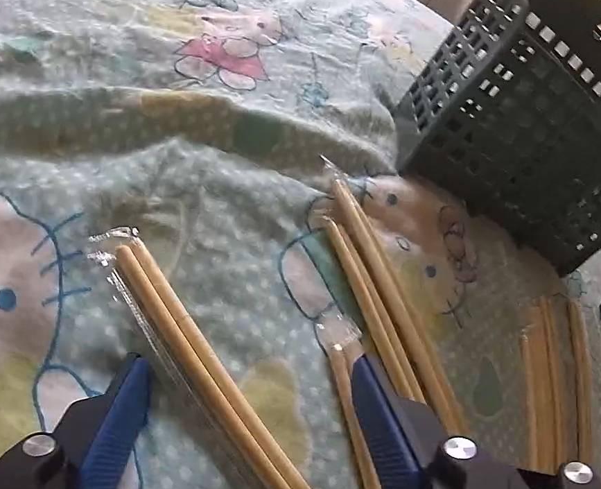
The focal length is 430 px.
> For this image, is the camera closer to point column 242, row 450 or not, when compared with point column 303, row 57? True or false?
True.
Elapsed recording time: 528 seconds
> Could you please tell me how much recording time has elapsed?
The elapsed recording time is 528 seconds.
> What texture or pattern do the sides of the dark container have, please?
A grid of small holes
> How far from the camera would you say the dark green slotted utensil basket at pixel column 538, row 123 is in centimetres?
20.1
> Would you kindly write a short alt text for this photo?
Pairs of wooden chopsticks, some in clear wrappers, lie on a cartoon-print cloth near a dark perforated basket and blue-padded gripper fingers.
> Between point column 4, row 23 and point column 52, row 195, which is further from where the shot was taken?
point column 4, row 23
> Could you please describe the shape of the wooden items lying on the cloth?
Long, thin sticks
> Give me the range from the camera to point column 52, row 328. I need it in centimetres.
10.2
